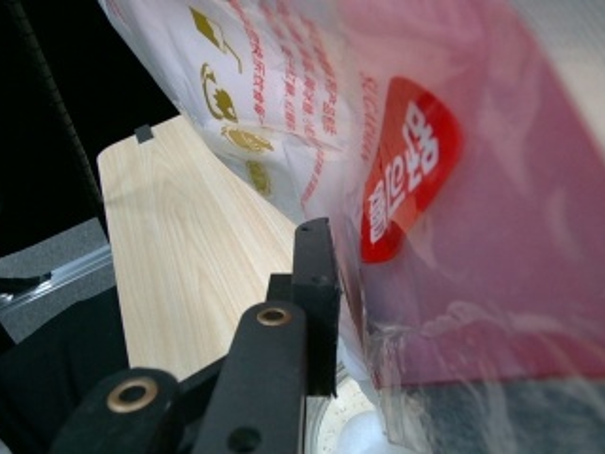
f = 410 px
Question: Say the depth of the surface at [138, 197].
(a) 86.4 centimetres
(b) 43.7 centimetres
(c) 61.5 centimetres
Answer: (b)

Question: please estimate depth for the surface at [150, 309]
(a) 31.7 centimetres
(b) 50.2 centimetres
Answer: (a)

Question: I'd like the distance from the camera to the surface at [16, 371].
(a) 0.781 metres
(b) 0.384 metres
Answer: (b)

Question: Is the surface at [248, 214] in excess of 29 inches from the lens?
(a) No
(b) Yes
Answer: (a)

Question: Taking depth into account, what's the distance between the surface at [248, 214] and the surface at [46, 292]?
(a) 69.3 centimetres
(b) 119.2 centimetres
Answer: (b)

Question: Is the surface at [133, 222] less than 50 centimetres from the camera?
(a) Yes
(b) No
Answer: (a)

